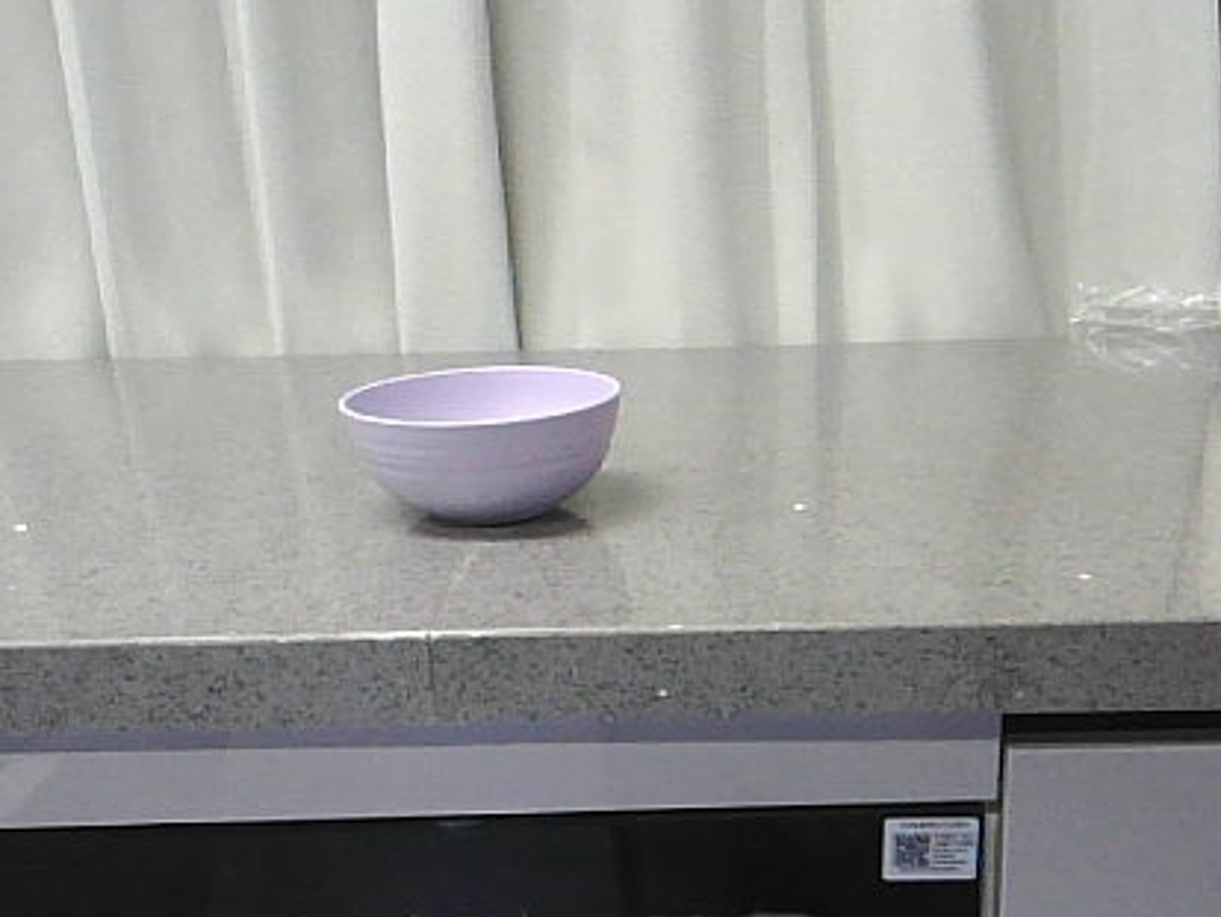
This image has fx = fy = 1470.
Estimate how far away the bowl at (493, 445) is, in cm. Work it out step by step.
Physical size ≈ 11.5 cm
Endpoints: (355, 445), (609, 445)
Apparent size = 609 − 355 = 254 px
Depth = focal length × physical size / apparent size = 1470 × 11.5 / 254 = 66.6 cm
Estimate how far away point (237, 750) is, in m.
0.599
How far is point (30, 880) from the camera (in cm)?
62.8
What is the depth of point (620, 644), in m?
0.567
